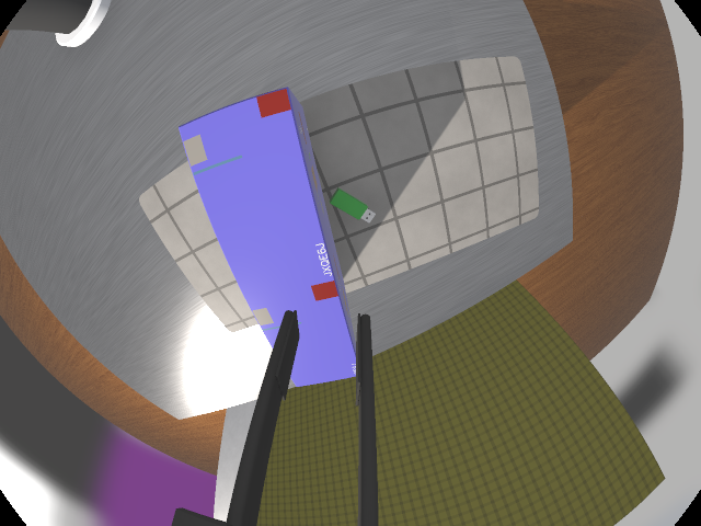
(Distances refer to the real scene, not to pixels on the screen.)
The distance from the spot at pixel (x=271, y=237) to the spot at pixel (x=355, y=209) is 0.143 m.
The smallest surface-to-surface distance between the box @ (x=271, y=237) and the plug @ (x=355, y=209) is 0.005 m.
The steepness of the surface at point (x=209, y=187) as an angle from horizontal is 0 deg.
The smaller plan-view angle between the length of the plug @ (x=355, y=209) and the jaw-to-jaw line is 32 deg.
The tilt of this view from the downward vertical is 31 deg.
